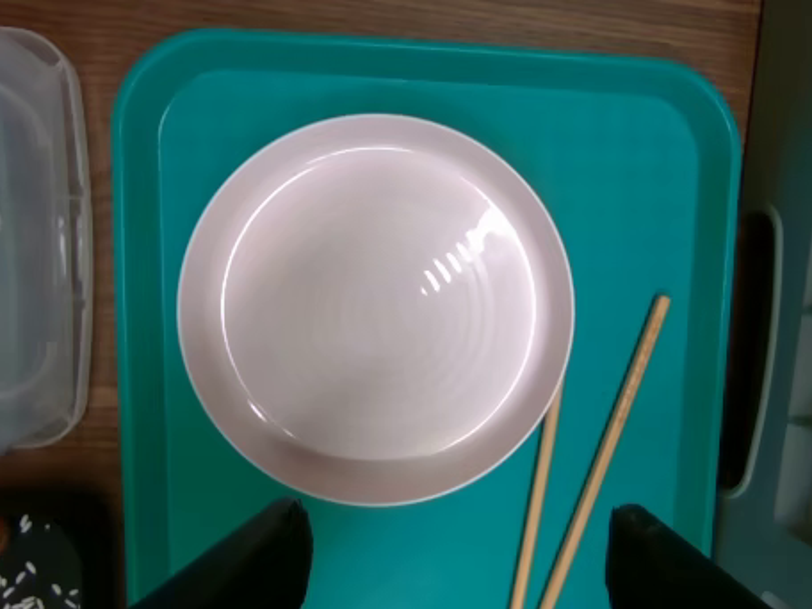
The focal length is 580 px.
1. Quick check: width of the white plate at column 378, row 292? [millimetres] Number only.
185
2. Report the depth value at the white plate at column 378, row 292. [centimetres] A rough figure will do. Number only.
29
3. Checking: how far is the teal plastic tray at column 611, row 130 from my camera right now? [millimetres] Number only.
299
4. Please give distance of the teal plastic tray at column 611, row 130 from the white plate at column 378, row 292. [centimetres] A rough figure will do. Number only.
15
